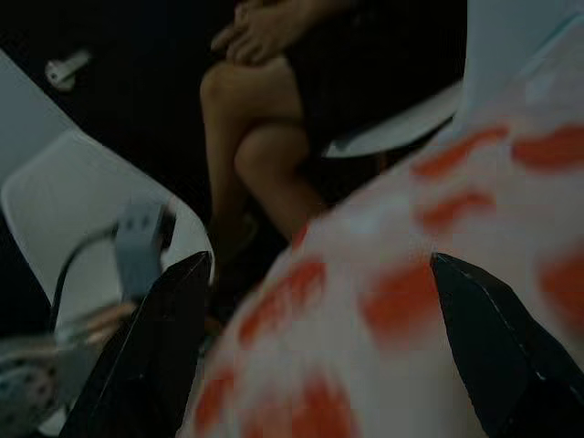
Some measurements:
The spot at pixel x=250, y=23 lies at roughly 61 cm from the camera.
The range from the camera to the spot at pixel x=55, y=367 is 26 cm.
The distance between the camera and the spot at pixel x=57, y=377 comes out to 26 cm.
Between the spot at pixel x=445, y=187 and the spot at pixel x=441, y=93, the object deeper in the scene is the spot at pixel x=441, y=93.
The camera sees the spot at pixel x=555, y=303 at a depth of 12 cm.
